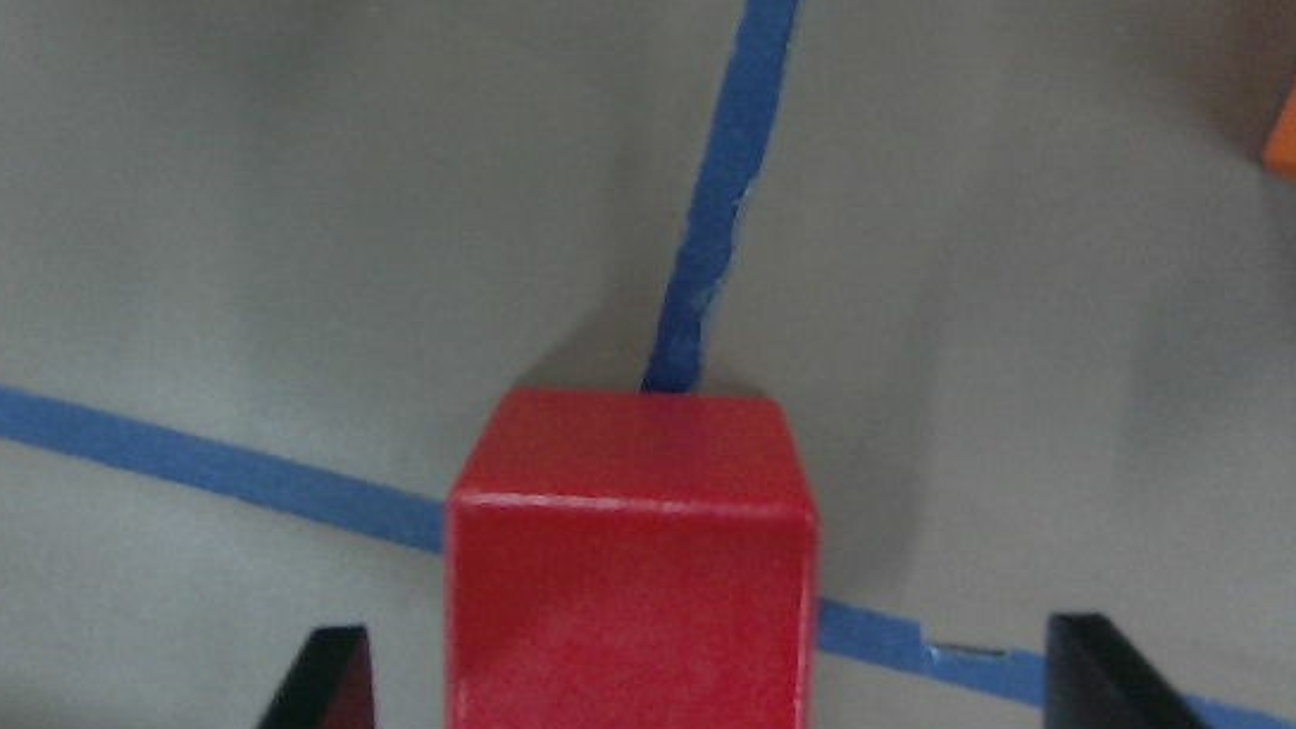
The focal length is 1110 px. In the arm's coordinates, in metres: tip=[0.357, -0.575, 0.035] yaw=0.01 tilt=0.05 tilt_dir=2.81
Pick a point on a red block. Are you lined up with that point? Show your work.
Red block: pixel (634, 615)
Spot straight below the gripper: (701, 644)
Error right in the image ≈ -0.009 m
Error up in the image ≈ 0.010 m
Image right, in the arm's axes = (cos(yaw), sin(yaw)) = (cos(0.01), sin(0.01)) = (1.000, 0.010)
Image up, in the arm's axes = (-sin(yaw), cos(yaw)) = (-0.010, 1.000)
Move = error right × image right + error up × image up = -0.009 × (1.000, 0.010) + 0.010 × (-0.010, 1.000) = (-0.009, 0.010) m
New position = tip + move = (0.357, -0.575) + (-0.009, 0.010) = (0.348, -0.565) m
Length of the move = √((-0.009)² + 0.010²) = 0.013 m
Lined up (within 0.02 m)? 0.013 < 0.02, so yes
